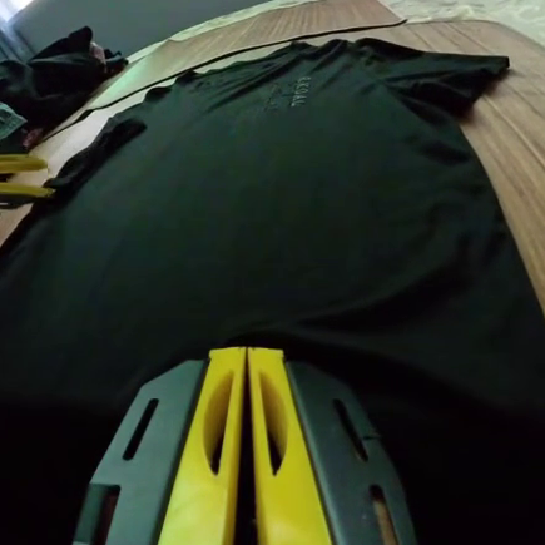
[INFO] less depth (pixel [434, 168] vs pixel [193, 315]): pixel [193, 315]
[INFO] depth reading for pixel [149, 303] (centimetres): 25
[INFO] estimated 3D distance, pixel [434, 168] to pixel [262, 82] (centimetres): 38
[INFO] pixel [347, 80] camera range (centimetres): 45
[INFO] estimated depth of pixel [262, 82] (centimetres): 54
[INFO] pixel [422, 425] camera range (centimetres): 14
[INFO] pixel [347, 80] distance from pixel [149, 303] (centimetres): 40
